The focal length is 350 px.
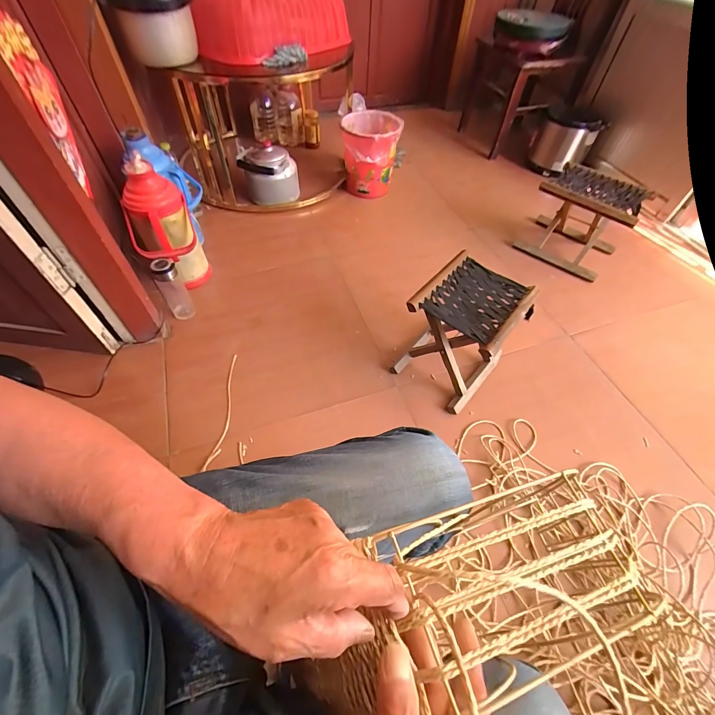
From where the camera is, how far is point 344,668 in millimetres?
267

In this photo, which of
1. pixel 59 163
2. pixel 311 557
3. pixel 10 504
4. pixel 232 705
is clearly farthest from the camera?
pixel 59 163

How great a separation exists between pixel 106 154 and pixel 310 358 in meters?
0.893

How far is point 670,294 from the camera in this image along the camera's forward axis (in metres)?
1.221

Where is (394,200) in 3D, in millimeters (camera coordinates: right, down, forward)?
(155, -662, 1483)

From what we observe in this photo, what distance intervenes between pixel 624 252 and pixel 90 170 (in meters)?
1.815

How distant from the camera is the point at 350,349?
3.446ft

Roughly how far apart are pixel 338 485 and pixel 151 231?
94.6 cm

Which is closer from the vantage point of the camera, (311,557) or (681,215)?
(311,557)

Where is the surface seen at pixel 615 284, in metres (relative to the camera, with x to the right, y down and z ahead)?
(0.912, -0.257, 1.240)

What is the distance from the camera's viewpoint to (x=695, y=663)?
2.039ft

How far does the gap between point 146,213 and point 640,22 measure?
6.479ft

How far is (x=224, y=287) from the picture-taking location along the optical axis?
3.811 feet

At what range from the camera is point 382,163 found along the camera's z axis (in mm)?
1359

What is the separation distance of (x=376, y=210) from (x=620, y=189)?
0.851 m

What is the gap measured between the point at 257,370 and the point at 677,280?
149.6 cm

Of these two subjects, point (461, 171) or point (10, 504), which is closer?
point (10, 504)

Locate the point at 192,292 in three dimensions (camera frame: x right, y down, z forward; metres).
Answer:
(-0.539, -0.212, 1.152)

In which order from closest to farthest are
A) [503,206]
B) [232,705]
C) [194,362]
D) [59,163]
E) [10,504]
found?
1. [10,504]
2. [232,705]
3. [59,163]
4. [194,362]
5. [503,206]

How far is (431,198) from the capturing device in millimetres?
1423

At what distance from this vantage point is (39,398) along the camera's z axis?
0.293 metres

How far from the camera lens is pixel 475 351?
1.018 m

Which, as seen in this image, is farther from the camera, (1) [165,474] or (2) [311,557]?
(1) [165,474]
